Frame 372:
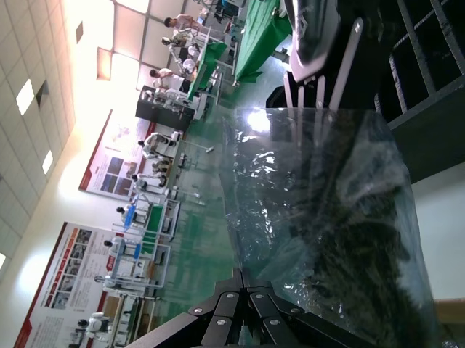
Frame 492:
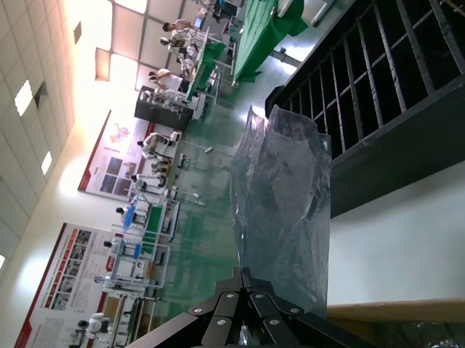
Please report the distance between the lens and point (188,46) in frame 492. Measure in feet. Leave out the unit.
19.7
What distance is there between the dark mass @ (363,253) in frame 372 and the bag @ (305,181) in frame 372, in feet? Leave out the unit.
0.2
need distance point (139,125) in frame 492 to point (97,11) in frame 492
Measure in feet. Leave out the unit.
10.4
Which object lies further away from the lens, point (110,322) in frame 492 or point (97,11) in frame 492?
point (97,11) in frame 492
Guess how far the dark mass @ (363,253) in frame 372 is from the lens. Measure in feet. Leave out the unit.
0.6
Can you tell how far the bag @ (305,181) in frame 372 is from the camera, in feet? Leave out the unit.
0.6
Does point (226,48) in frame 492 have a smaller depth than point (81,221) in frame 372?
yes
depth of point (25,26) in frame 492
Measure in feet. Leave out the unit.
16.0
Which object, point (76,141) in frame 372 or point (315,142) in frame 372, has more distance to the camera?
point (76,141) in frame 372
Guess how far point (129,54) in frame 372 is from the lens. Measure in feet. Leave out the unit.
26.3
